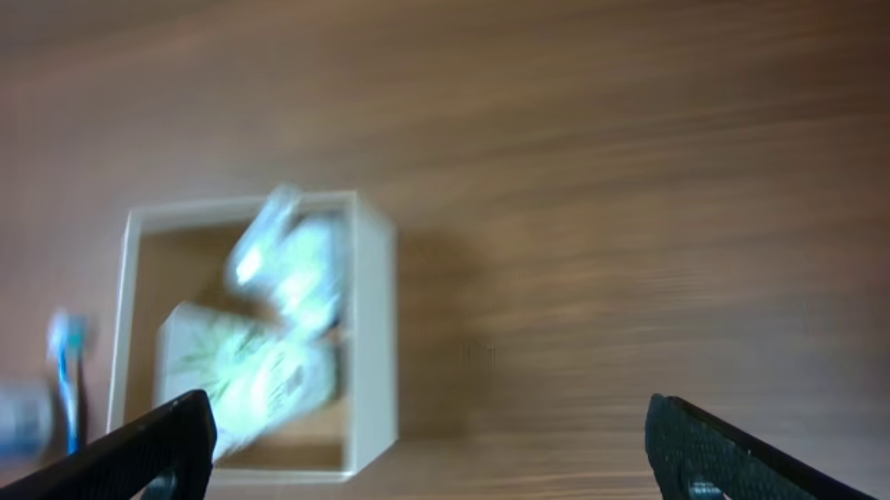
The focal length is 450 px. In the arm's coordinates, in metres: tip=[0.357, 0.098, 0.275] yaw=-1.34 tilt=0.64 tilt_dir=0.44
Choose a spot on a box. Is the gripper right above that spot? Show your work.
Box: at (181, 236)
Where the gripper would land: (494, 358)
Error right in the picture ≈ -0.263 m
Error up in the picture ≈ 0.099 m
Picture right, in the arm's axes = (cos(yaw), sin(yaw)) = (cos(-1.34), sin(-1.34)) = (0.229, -0.973)
Picture up, in the arm's axes = (-sin(yaw), cos(yaw)) = (0.973, 0.229)
Move = error right × picture right + error up × picture up = -0.263 × (0.229, -0.973) + 0.099 × (0.973, 0.229) = (0.036, 0.279) m
Target = tip + move = (0.357, 0.098) + (0.036, 0.279) = (0.393, 0.377) m
Distance to move = √(0.036² + 0.279²) = 0.281 m
Lined up (within 0.02 m)? 0.281 ≥ 0.02, so no
